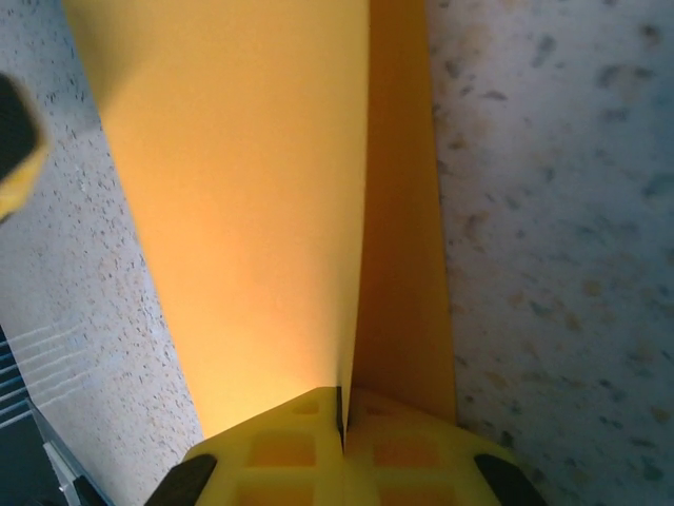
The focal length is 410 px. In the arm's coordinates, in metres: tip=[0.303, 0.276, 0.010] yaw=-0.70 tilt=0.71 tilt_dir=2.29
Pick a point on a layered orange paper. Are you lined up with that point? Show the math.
Layered orange paper: at (268, 125)
Where the gripper would land if lowered vertically: (350, 405)
Error right in the picture: about -0.020 m
Error up in the picture: about 0.061 m
Picture right, in the arm's axes = (cos(yaw), sin(yaw)) = (cos(-0.70), sin(-0.70)) = (0.765, -0.644)
Picture up, in the arm's axes = (-sin(yaw), cos(yaw)) = (0.644, 0.765)
Move = error right * picture right + error up * picture up = -0.020 * (0.765, -0.644) + 0.061 * (0.644, 0.765) = (0.024, 0.060) m
Target = tip + move = (0.303, 0.276) + (0.024, 0.060) = (0.327, 0.336) m
Distance to move = sqrt(0.024^2 + 0.060^2) = 0.065 m
Lined up (within 0.02 m)? 0.065 >= 0.02, so no
